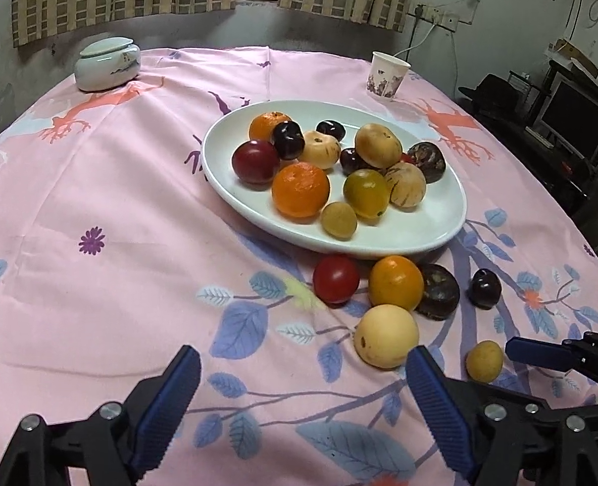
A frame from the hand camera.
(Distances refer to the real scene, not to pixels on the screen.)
How far is pixel [257, 307] away from pixel [353, 300]?
6.5 centimetres.
What is the distance between the camera and pixel [437, 60]?
111.9 centimetres.
Determine the distance from pixel [437, 60] to pixel [60, 217].
146.1 centimetres.
what is distance of pixel [137, 327] to the camera
16.7 centimetres.
What's the depth of pixel [150, 40] in this frame?
90.7 centimetres.
How far does the camera sit from pixel [257, 307]?
19.2 centimetres.
what is distance of pixel [218, 462] to the camera
12.3 centimetres.
Check whether the distance from the camera to pixel [60, 217] exceeds 9.8 centimetres. (Y/N)
Y.
